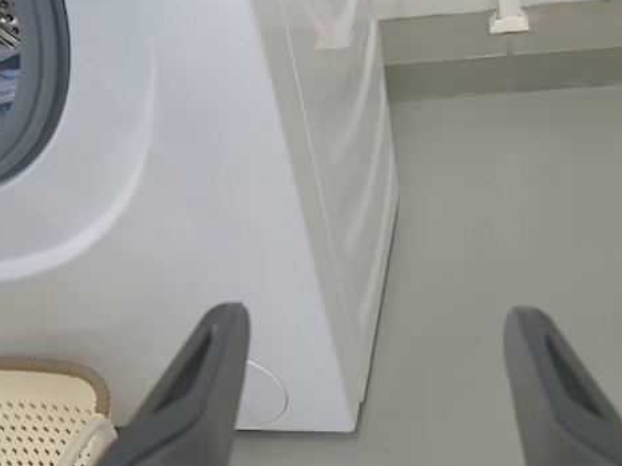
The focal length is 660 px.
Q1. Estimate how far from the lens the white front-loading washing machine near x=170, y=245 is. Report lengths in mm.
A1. 459 millimetres

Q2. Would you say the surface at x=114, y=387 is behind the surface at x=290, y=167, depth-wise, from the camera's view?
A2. yes

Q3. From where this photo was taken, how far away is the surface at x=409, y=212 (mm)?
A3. 823 millimetres

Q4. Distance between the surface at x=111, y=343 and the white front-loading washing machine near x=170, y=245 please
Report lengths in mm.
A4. 128 millimetres

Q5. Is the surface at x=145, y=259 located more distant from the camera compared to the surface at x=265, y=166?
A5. yes

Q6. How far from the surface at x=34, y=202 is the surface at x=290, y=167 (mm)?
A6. 204 millimetres

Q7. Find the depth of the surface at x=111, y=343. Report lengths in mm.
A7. 536 millimetres

